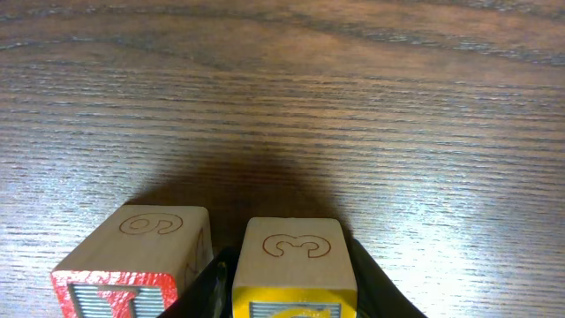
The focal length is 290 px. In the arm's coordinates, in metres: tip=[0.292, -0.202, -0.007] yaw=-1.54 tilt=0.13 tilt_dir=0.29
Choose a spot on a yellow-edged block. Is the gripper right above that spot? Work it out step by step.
Yellow-edged block: pixel (287, 252)
Spot straight below the gripper: (280, 252)
Error right in the picture ≈ 0.002 m
Error up in the picture ≈ 0.013 m
Picture right, in the arm's axes = (cos(yaw), sin(yaw)) = (cos(-1.54), sin(-1.54)) = (0.031, -1.000)
Picture up, in the arm's axes = (-sin(yaw), cos(yaw)) = (1.000, 0.031)
Move = error right × picture right + error up × picture up = 0.002 × (0.031, -1.000) + 0.013 × (1.000, 0.031) = (0.013, -0.002) m
New position = tip + move = (0.292, -0.202) + (0.013, -0.002) = (0.305, -0.204) m
Length of the move = √(0.013² + (-0.002)²) = 0.013 m
Lined up (within 0.02 m)? 0.013 < 0.02, so yes
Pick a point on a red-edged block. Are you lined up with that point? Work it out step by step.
Red-edged block: pixel (146, 238)
Spot straight below the gripper: (280, 252)
Error right in the picture ≈ -0.036 m
Error up in the picture ≈ 0.017 m
Picture right, in the arm's axes = (cos(yaw), sin(yaw)) = (cos(-1.54), sin(-1.54)) = (0.031, -1.000)
Picture up, in the arm's axes = (-sin(yaw), cos(yaw)) = (1.000, 0.031)
Move = error right × picture right + error up × picture up = -0.036 × (0.031, -1.000) + 0.017 × (1.000, 0.031) = (0.016, 0.037) m
New position = tip + move = (0.292, -0.202) + (0.016, 0.037) = (0.308, -0.165) m
Length of the move = √(0.016² + 0.037²) = 0.040 m
Lined up (within 0.02 m)? 0.040 ≥ 0.02, so no
